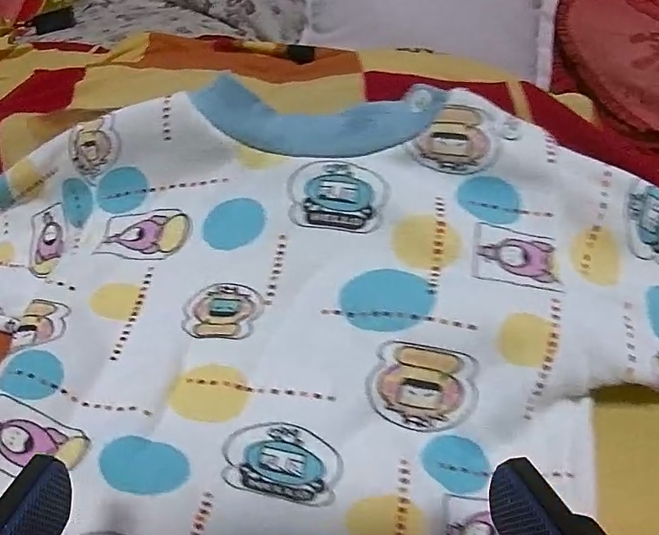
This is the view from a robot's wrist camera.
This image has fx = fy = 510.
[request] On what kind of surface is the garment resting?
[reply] It is resting on a multicoloured patterned fabric in red, yellow and orange.
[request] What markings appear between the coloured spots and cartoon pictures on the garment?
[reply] Dotted or dashed lines in dark and reddish tones run between them.
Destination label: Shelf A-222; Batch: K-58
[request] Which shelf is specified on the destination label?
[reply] Shelf A-222
[request] Between the spot at (353, 252) and the spot at (507, 7), what's closest to the camera?
[reply] the spot at (353, 252)
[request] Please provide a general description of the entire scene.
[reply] A small white garment with a blue collar is spread out on a red, yellow and orange fabric. Pale fabric and a round red item resembling a cushion are visible in the background. Two dark gripper tips appear at the lower corners of the image.
